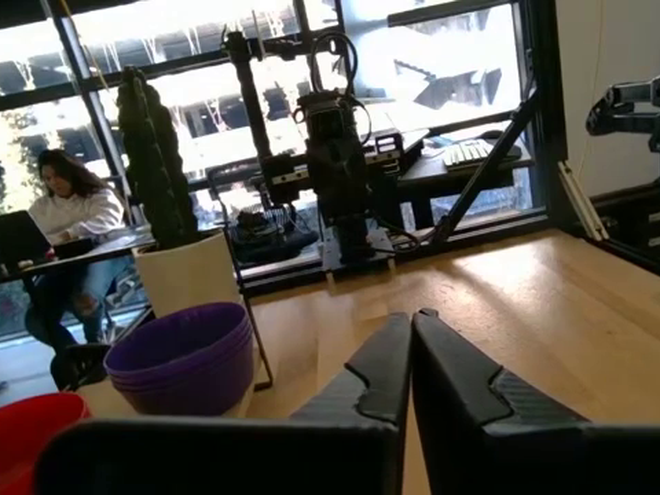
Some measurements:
Checking: how far is pixel [641, 128] from my camera right now?
A. 0.691 meters B. 1.298 meters
Answer: A
Which one is farther, camera-wise: pixel [512, 69] or pixel [510, 318]?
A. pixel [512, 69] B. pixel [510, 318]
Answer: A
Tell me if pixel [164, 332] is nearer to the camera than 0.2 meters.
A. Yes B. No
Answer: B
